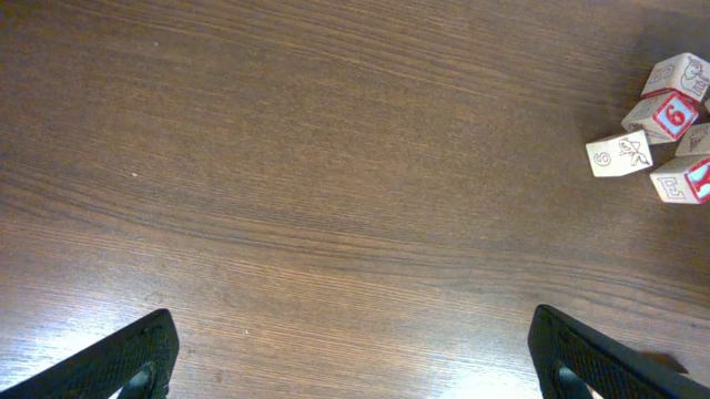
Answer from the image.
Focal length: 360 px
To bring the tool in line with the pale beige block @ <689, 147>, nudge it right.
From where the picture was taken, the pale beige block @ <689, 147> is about 31 centimetres away.
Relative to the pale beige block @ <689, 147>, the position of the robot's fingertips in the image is lower.
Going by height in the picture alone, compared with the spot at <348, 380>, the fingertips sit higher.
